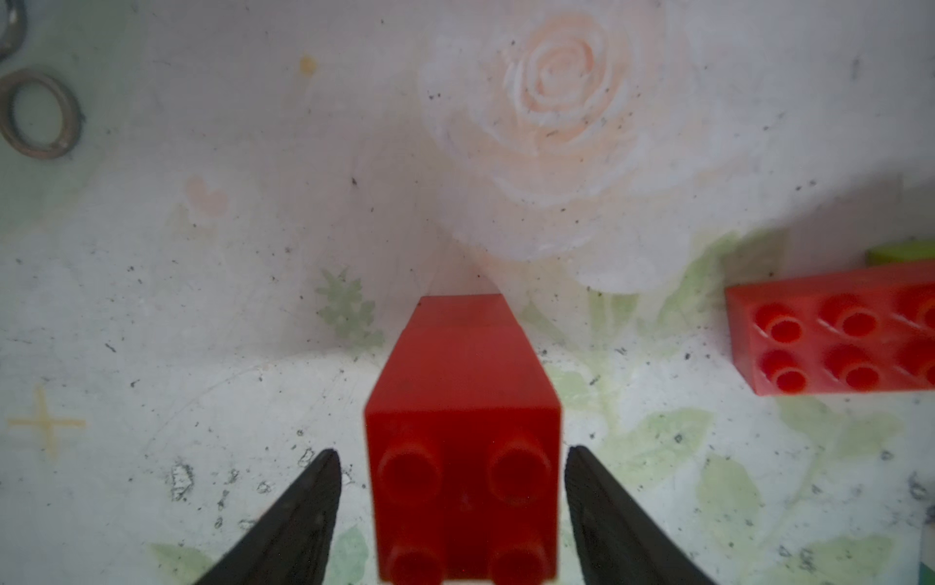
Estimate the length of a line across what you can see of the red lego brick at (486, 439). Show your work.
Real size ~ 3.0 cm
Edge pixels: (367, 439), (559, 439)
Apparent size = 559 - 367 = 192 px
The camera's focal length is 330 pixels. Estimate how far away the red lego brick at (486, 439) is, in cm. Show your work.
Depth = focal length * real size / apparent size = 330 * 3.0 / 192 = 5.2 cm
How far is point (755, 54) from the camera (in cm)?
11.1
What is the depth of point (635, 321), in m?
0.128
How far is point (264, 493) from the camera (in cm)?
14.4
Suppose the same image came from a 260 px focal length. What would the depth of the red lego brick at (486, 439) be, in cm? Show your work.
Depth = focal length * real size / apparent size = 260 * 3.0 / 192 = 4.1 cm
